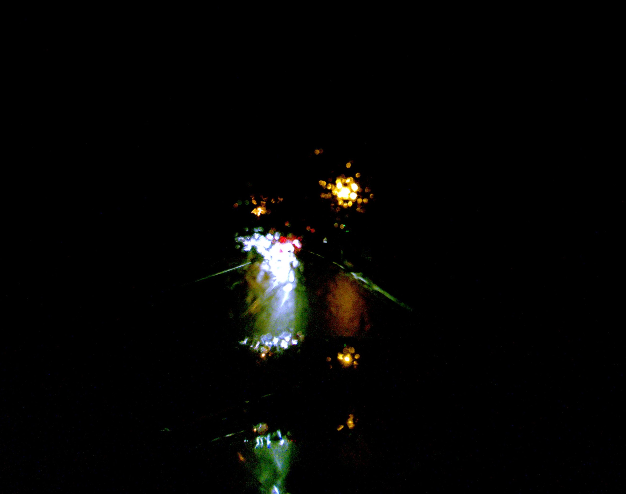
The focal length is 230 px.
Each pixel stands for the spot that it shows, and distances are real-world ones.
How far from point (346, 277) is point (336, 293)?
3.86 meters

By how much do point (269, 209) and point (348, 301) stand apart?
21.7m

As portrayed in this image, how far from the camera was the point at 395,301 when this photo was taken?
6374 mm

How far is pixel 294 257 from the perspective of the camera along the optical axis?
28719 mm

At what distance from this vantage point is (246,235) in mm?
25948

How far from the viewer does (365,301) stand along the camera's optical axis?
6.43 metres

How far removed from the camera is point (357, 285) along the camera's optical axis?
28.3ft

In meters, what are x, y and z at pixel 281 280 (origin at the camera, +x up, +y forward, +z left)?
(-1.49, 9.99, 1.51)

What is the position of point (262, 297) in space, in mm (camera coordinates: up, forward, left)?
(-1539, 7025, 1657)

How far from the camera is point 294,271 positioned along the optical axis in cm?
1388

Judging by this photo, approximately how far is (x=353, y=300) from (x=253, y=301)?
2.80 metres

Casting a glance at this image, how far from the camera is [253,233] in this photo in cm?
2622

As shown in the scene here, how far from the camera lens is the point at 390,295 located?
6.98 m

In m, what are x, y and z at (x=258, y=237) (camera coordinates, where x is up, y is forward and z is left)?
(0.90, 26.29, 6.59)

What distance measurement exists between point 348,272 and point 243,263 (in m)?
9.96

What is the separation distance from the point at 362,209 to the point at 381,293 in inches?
1167

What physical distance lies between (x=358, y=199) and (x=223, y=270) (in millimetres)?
26419

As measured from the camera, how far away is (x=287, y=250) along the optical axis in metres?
28.5
